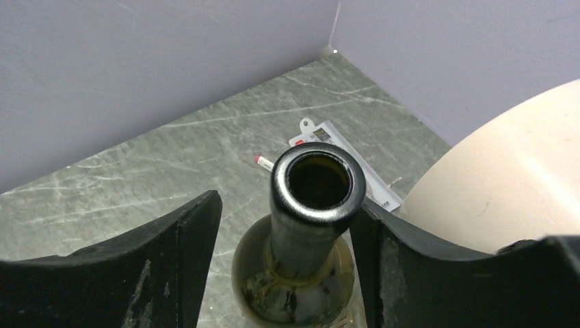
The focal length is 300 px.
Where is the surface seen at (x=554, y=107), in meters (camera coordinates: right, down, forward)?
(0.177, -0.038, 0.200)

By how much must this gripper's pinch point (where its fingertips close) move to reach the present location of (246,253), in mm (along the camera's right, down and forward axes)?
(-23, 34, 22)

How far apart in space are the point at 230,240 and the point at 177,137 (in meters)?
0.187

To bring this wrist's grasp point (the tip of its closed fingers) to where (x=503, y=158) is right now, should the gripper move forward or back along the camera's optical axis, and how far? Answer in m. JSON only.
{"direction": "forward", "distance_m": 0.058}

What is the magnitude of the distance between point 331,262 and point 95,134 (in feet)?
1.371

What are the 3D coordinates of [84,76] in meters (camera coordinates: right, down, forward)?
(-0.261, -0.107, 0.363)

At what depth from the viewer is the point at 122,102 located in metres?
0.417

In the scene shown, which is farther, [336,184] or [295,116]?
[295,116]

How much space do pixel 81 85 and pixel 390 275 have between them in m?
0.430

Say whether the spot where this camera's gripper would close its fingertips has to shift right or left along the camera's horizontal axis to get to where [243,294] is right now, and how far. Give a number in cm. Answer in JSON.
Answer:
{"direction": "left", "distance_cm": 2.4}

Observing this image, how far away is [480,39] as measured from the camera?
39.4 cm

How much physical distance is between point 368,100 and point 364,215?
0.450 m

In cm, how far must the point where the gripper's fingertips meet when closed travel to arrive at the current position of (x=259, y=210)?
25.4

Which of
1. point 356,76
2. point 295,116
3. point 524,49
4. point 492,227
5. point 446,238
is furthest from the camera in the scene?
point 356,76

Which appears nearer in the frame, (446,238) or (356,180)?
(356,180)

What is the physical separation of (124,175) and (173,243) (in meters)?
0.369

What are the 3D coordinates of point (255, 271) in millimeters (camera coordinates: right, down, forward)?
(-22, 60, 162)

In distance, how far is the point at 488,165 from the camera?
213mm

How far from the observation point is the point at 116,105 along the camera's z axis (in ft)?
1.365

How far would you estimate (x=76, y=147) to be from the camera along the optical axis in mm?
418

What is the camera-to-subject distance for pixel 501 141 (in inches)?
8.26

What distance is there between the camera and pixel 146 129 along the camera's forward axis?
47.2cm

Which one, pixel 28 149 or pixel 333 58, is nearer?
pixel 28 149

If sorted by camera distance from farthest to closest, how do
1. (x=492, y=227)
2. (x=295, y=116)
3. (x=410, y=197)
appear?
(x=295, y=116)
(x=410, y=197)
(x=492, y=227)

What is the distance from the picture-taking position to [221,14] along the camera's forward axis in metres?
0.423

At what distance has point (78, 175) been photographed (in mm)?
401

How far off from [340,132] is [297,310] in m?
0.359
